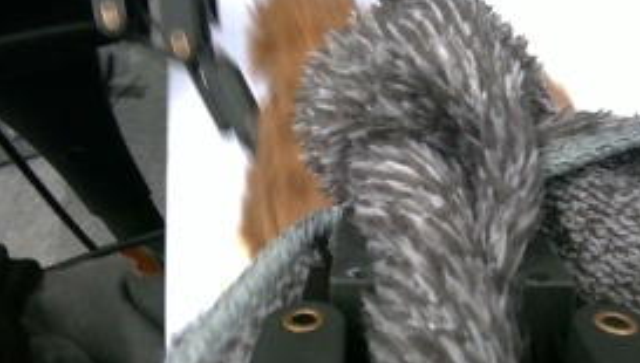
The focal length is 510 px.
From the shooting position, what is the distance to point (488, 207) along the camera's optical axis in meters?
0.079

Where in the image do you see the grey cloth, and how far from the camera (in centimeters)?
(446,261), 7.3 centimeters

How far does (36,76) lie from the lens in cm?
38.8

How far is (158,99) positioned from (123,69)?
17.3 centimetres

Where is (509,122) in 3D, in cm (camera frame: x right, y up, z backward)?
(3.2, 1.0, -8.3)

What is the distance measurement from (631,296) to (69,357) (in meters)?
0.329

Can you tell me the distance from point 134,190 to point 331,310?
491 mm

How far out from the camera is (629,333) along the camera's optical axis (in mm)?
61

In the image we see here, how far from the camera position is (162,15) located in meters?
0.159

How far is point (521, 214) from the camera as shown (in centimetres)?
7.9

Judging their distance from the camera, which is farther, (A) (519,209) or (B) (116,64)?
(B) (116,64)

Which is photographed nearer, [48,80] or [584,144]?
[584,144]

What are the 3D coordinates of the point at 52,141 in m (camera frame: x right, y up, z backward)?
(-0.218, 0.032, -0.447)

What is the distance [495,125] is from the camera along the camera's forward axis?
0.272 feet

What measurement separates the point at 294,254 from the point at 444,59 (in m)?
0.046

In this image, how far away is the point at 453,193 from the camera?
8.1 centimetres

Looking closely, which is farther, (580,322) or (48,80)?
(48,80)

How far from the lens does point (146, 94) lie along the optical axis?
4.476ft
